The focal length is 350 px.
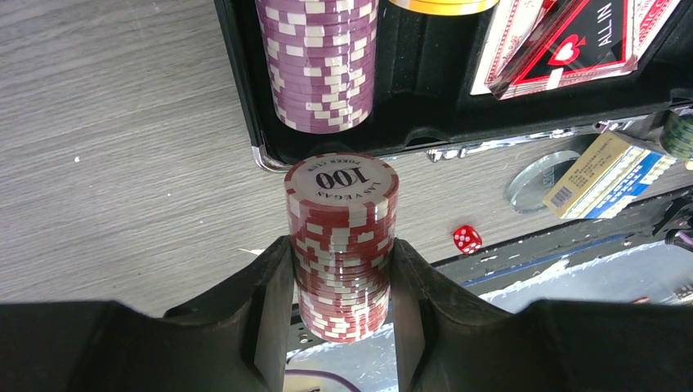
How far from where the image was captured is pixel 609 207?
0.927ft

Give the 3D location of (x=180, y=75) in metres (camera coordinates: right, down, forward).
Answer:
(-0.072, -0.053, 0.152)

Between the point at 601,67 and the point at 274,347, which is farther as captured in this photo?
the point at 601,67

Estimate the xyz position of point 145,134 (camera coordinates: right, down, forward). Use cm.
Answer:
(-9.7, -3.0, 16.8)

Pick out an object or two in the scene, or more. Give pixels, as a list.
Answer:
- clear round disc (541,175)

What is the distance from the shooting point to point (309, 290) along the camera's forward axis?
0.129m

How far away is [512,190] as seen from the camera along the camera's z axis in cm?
28.2

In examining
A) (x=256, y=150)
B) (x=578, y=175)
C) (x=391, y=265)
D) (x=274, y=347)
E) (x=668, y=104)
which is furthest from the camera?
(x=578, y=175)

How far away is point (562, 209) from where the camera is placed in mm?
258

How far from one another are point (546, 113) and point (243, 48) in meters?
0.142

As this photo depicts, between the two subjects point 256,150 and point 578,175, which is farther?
point 578,175

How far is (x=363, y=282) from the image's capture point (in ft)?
0.403

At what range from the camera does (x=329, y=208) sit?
10.4cm

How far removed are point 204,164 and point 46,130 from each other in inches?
2.67

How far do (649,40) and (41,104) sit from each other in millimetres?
276

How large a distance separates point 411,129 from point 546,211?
23.3cm

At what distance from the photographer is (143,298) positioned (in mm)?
272

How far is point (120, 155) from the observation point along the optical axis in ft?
0.569
